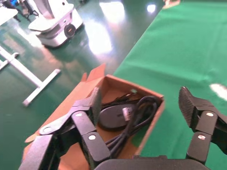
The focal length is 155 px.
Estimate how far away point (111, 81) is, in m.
0.427
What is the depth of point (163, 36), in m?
0.536
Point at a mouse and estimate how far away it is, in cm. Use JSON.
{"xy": [114, 115], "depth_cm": 39.2}
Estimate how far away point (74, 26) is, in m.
1.976
